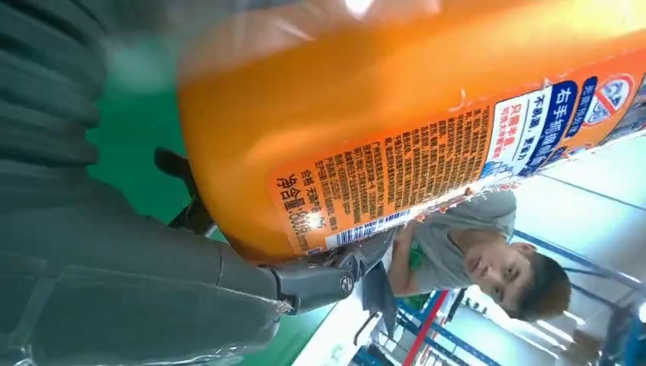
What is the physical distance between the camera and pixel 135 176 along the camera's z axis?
26.0cm

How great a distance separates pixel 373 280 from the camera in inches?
36.25

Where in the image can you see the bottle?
(397, 114)

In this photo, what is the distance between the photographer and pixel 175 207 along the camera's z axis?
304mm
